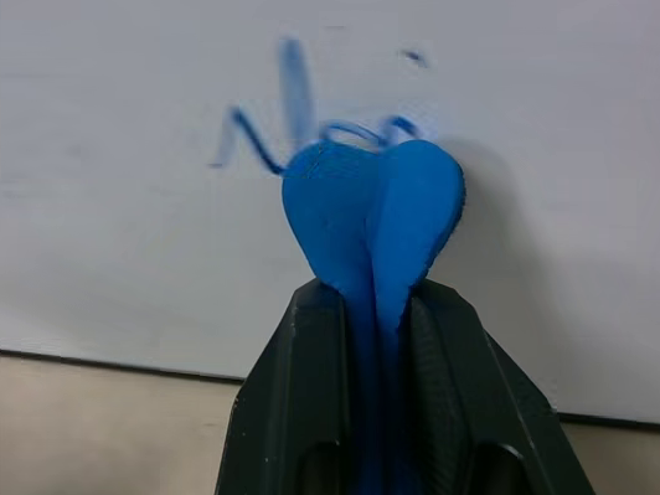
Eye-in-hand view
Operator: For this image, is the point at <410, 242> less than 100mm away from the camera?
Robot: yes
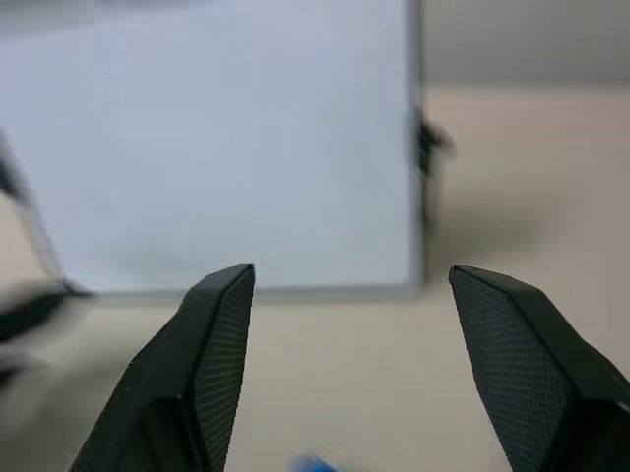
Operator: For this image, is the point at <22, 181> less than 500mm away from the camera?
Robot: yes
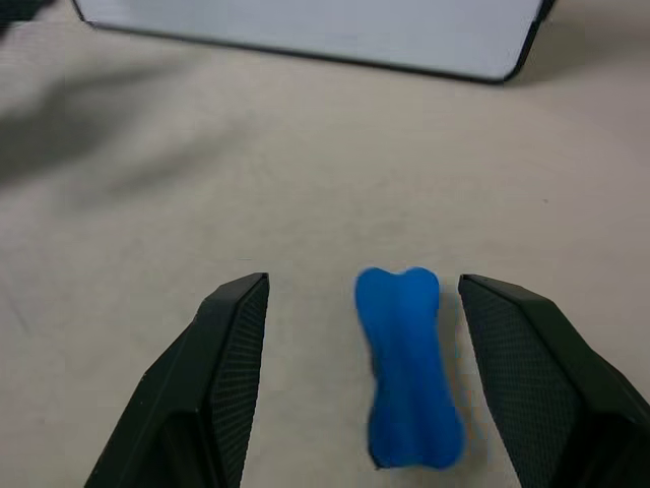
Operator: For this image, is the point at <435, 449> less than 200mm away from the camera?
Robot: yes
